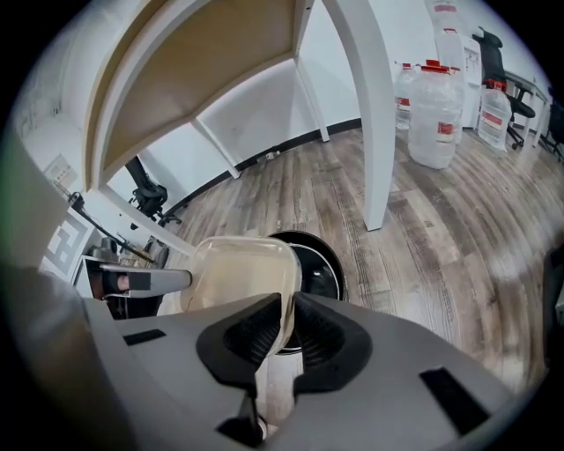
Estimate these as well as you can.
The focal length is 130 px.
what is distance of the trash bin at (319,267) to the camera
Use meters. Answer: 0.260
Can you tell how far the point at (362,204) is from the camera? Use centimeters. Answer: 54.3
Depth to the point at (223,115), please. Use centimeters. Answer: 96.0
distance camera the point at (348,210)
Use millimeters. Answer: 558
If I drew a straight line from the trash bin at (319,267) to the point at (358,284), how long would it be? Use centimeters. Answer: 23.3
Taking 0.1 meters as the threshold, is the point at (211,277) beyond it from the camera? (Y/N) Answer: Y
